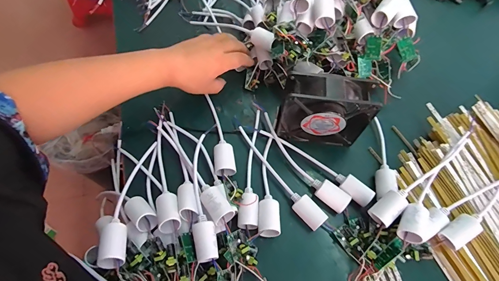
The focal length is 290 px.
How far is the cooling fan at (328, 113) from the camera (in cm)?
41.2
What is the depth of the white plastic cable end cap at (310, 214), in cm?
39.6
